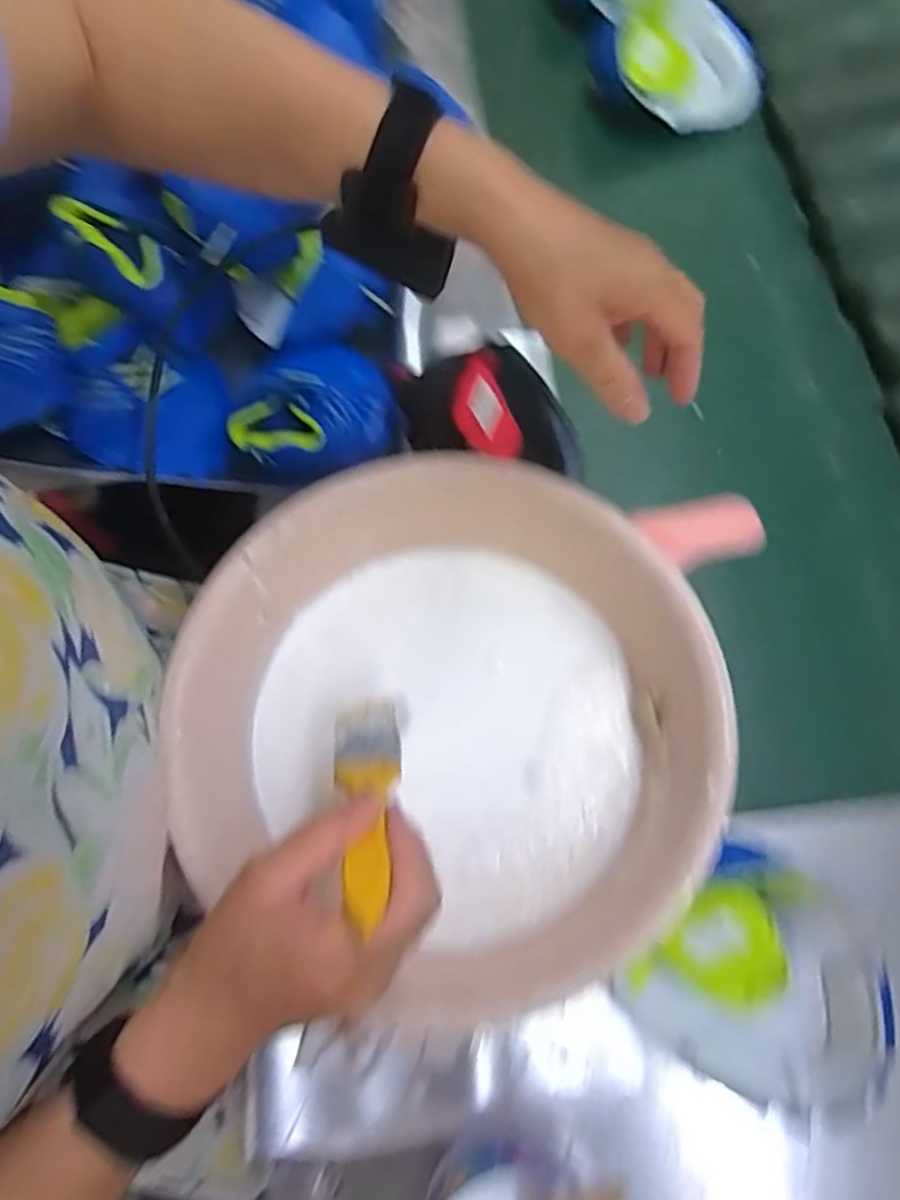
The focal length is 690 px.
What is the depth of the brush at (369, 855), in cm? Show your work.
Opposite edges: (366, 703), (366, 939)
Actual size across the view: about 11.6 cm
Size in the image = 939 - 703 = 236 px
Depth = focal length * actual size / size in the image = 690 * 11.6 / 236 = 33.9 cm
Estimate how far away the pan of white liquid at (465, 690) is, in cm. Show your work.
Opposite edges: (162, 744), (739, 744)
Actual size across the view: about 36.0 cm
Size in the image = 739 - 162 = 577 px
Depth = focal length * actual size / size in the image = 690 * 36.0 / 577 = 43.1 cm
